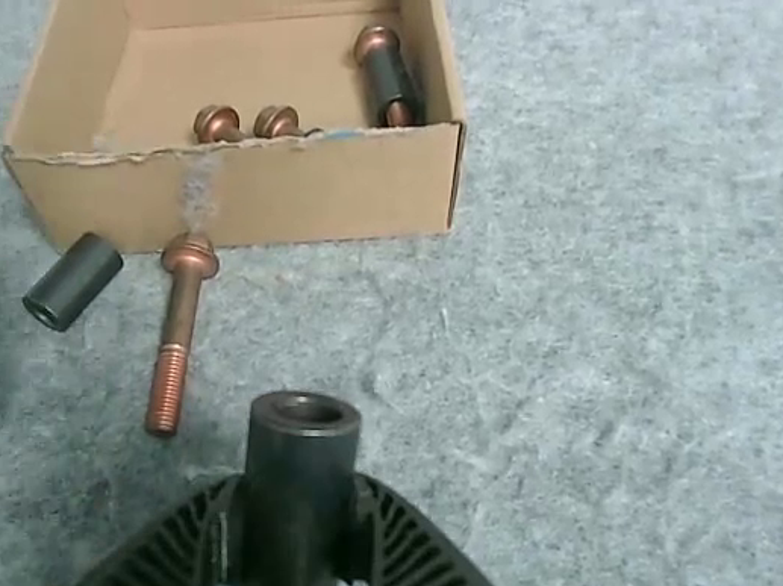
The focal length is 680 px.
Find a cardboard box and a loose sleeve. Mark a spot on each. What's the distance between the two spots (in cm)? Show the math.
Cardboard box: pixel (238, 190), depth ≈ 23.5 cm
Loose sleeve: pixel (68, 282), depth ≈ 23.9 cm
Gap across the image ≈ 6.7 cm
Depth gap = 23.9 − 23.5 = 0.4 cm
Total distance = √(gap across the image² + depth gap²) = √(6.7² + 0.4²) = 6.7 cm
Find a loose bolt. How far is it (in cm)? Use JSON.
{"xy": [179, 333], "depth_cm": 23.0}
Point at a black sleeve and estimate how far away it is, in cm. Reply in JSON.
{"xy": [302, 485], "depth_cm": 10.6}
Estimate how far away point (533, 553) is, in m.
0.191
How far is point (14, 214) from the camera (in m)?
0.279
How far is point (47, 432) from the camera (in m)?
0.222
